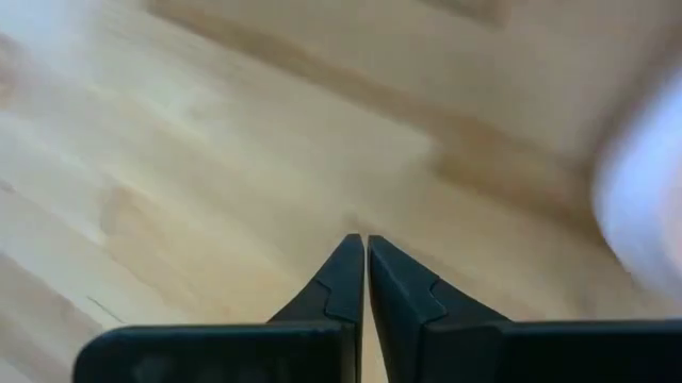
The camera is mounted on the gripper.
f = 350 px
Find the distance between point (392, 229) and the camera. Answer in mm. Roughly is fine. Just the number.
144

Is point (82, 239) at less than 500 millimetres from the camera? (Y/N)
Y

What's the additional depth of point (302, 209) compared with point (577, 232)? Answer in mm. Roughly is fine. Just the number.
32

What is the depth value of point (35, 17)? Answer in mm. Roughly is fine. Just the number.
191

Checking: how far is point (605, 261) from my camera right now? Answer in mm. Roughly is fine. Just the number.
121

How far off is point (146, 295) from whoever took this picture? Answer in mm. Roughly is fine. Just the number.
192

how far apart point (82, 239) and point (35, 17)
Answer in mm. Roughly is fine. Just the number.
127

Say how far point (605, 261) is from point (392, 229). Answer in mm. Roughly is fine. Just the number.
76

